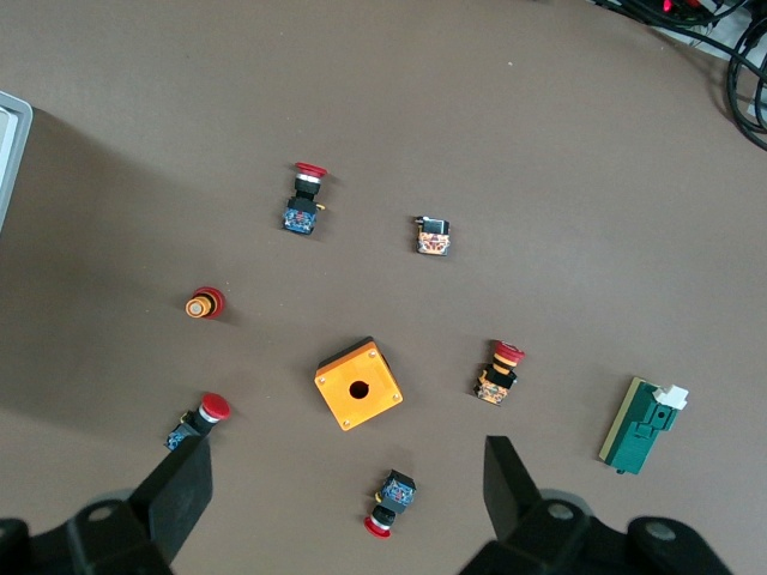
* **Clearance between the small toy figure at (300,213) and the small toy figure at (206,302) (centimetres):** 11.3
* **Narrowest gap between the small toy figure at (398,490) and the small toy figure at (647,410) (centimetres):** 25.3
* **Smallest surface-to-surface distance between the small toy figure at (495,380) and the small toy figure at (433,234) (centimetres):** 12.9
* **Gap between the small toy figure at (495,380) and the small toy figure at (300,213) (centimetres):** 26.4
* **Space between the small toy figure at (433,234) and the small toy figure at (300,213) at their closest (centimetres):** 11.1
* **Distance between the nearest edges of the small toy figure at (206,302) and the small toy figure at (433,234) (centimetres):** 24.0
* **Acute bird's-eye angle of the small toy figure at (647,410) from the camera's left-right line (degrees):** 65
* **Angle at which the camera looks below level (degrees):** 82
